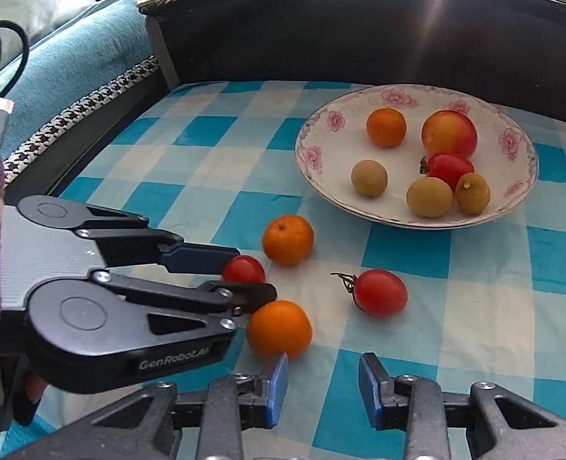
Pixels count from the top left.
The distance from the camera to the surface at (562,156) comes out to 23.3 cm.
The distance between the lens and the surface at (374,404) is 8.9 cm.
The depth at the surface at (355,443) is 14.2 cm.
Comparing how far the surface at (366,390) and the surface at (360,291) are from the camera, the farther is the surface at (360,291).
